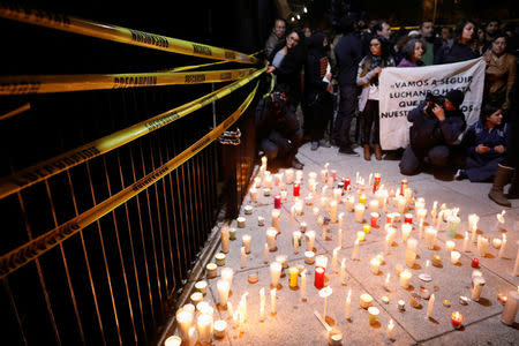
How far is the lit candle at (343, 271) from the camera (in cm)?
301.2
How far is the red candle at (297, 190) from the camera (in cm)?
486.3
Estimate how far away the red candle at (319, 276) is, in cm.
292.0
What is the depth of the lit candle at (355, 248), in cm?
332.8
